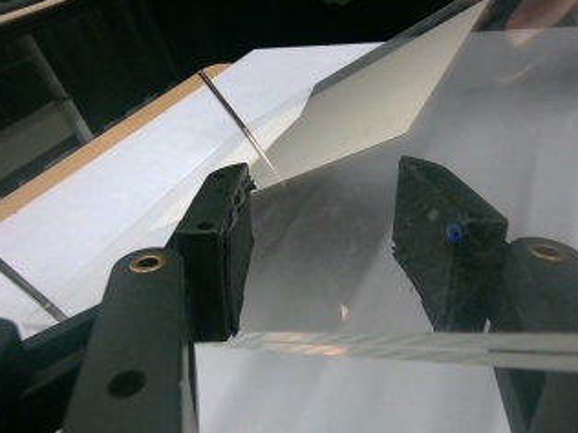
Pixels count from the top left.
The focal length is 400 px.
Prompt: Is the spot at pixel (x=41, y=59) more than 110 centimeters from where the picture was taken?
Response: yep

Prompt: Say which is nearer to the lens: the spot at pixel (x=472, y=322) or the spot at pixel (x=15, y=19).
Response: spot at pixel (x=472, y=322)

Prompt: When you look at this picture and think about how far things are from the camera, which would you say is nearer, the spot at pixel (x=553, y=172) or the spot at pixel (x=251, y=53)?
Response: spot at pixel (x=553, y=172)

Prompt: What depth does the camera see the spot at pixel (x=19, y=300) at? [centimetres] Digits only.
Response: 26

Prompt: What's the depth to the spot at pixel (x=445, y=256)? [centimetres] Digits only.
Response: 8

